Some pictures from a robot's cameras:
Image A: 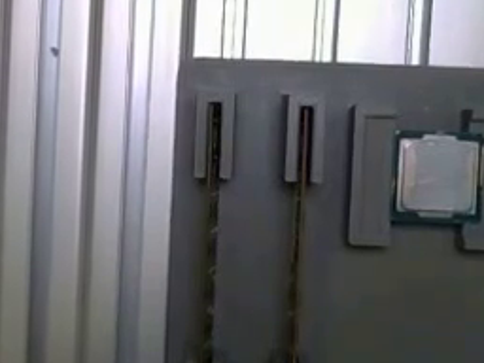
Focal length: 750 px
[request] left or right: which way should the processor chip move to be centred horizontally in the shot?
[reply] left
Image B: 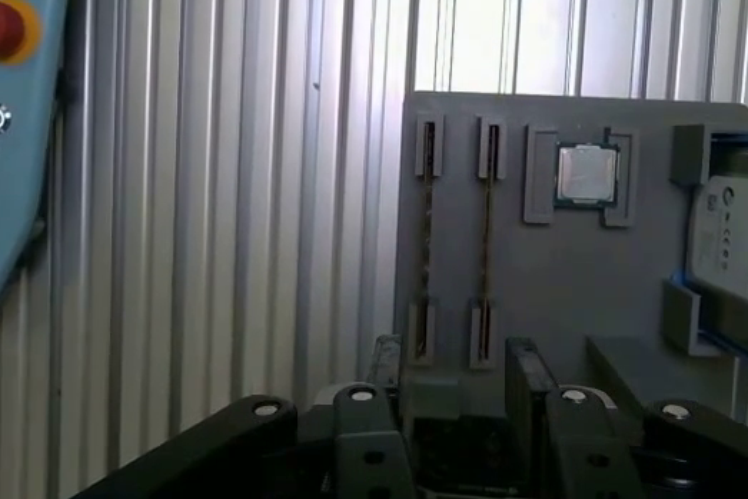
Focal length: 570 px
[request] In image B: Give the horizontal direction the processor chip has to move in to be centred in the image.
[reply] left
